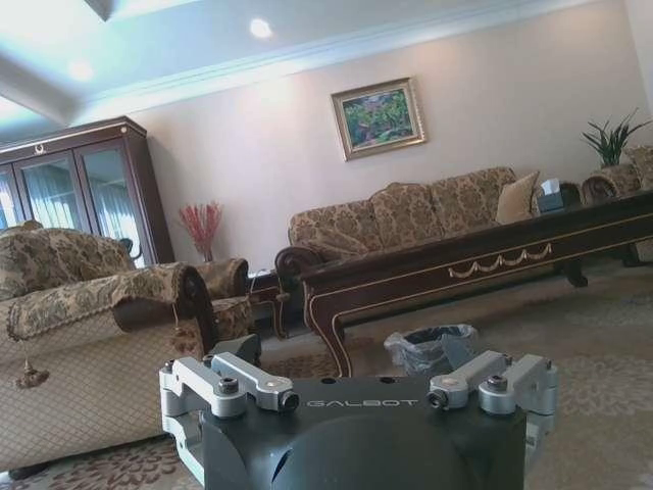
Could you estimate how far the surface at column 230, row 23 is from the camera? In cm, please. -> ~315 centimeters
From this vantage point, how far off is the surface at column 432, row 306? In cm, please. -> ~283 centimeters
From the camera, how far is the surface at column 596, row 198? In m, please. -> ~2.62 meters
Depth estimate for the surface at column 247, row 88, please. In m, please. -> ~3.74 meters
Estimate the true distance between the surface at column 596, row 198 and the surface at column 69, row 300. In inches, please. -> ~117 inches
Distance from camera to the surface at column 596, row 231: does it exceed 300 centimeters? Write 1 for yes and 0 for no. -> 0
